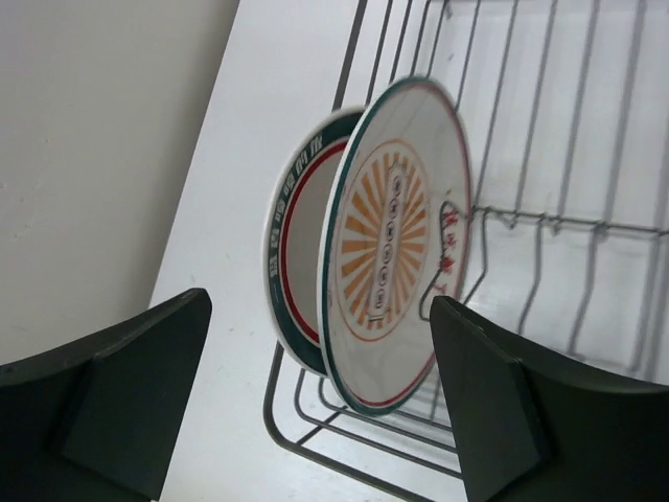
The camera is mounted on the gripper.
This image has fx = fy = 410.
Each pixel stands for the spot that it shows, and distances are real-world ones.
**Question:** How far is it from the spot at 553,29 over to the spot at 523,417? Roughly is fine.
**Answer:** roughly 384 mm

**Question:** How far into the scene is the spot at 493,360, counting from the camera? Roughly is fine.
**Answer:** roughly 91 mm

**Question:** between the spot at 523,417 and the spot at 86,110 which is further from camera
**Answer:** the spot at 86,110

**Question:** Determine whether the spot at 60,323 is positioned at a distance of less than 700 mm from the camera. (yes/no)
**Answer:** yes

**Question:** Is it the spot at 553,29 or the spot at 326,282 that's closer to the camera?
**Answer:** the spot at 326,282

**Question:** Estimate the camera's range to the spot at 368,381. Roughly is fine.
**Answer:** roughly 235 mm

